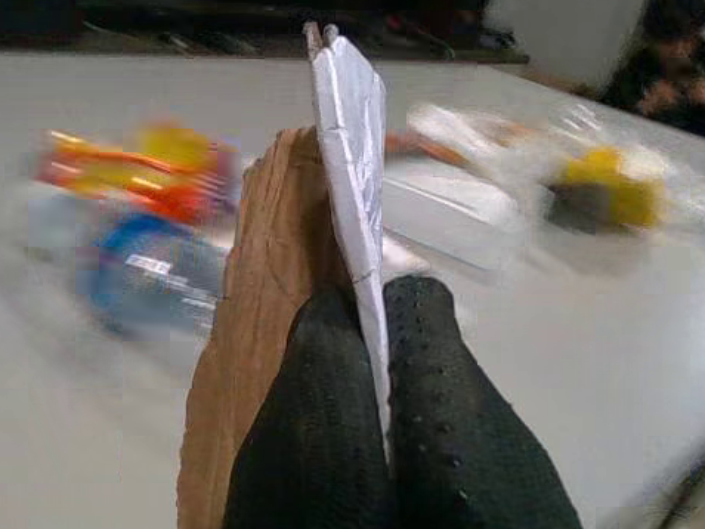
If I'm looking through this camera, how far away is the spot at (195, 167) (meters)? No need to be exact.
0.40 m.
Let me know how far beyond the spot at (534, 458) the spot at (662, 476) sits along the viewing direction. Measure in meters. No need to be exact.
0.21 m.
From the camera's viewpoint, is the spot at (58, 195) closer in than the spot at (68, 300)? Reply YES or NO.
NO.
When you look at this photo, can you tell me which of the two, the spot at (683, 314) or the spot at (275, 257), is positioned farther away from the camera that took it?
The spot at (683, 314).
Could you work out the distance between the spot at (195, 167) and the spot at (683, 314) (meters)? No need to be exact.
0.34 m.
